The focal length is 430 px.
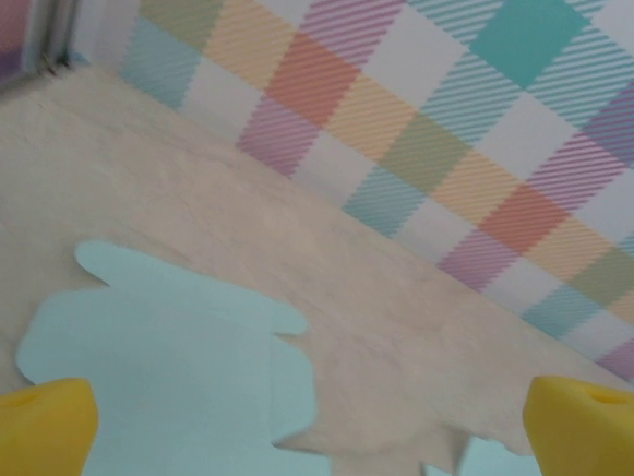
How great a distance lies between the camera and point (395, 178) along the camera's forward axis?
1.937 ft

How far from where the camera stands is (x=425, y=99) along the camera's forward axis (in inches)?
20.73

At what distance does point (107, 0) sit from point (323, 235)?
15.00 inches

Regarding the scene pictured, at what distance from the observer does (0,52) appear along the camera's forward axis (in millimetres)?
460

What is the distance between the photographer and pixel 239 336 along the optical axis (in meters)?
0.36

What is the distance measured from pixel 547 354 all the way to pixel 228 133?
0.56 m

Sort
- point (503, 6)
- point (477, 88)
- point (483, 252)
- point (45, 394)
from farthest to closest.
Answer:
point (483, 252) > point (477, 88) > point (503, 6) > point (45, 394)

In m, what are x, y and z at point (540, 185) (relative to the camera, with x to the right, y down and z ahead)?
(0.298, -0.071, 0.574)

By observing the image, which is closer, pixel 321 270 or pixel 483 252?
pixel 321 270

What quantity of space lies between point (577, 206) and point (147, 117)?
1.879 ft

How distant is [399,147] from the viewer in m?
0.56

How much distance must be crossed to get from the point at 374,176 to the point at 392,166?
2.7 centimetres

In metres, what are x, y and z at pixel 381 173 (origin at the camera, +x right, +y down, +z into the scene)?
(0.088, -0.089, 0.588)

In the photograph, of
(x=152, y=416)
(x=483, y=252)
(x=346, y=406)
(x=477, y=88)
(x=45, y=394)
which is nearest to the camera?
(x=45, y=394)

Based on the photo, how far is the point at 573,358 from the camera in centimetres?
68.4

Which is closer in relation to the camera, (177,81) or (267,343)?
(267,343)

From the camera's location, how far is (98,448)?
0.25 metres

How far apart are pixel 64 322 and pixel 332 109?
0.39 meters

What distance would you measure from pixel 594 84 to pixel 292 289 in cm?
41.8

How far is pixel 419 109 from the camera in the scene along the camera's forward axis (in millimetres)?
534

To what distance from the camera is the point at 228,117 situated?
0.56 meters

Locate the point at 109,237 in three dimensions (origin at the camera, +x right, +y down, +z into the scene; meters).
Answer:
(-0.178, -0.001, 0.361)

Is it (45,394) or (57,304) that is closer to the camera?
(45,394)
